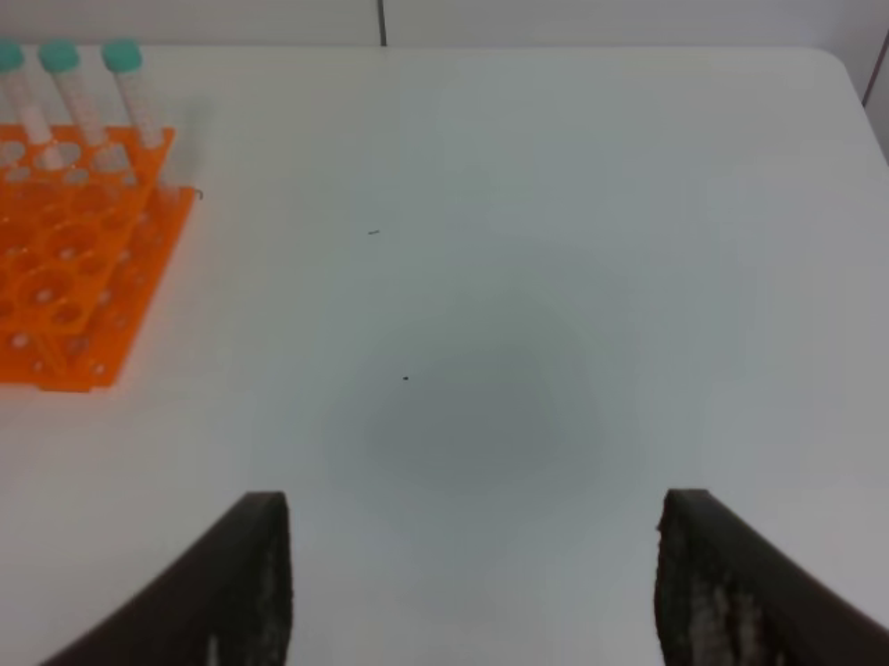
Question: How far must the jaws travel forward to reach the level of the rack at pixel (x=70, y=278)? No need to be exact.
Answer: 32 centimetres

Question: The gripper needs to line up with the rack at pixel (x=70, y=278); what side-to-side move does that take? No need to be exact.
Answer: 19 centimetres to the left

